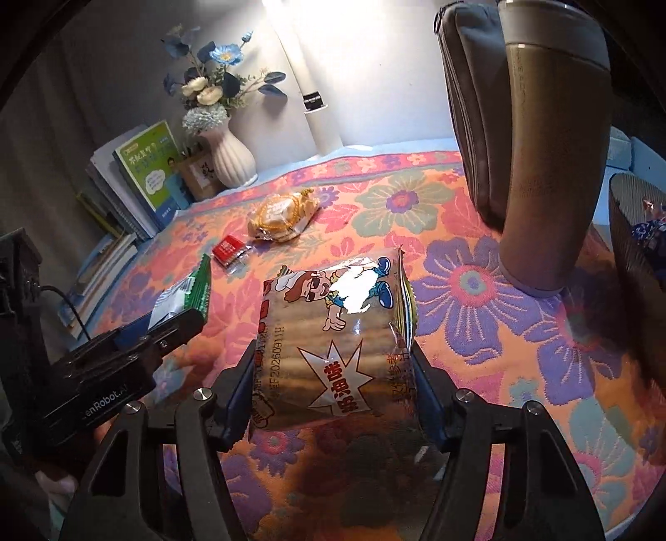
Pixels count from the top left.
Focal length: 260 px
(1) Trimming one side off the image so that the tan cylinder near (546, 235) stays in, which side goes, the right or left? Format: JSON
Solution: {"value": "left"}
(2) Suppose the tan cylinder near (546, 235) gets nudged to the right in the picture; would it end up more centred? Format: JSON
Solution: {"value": "no"}
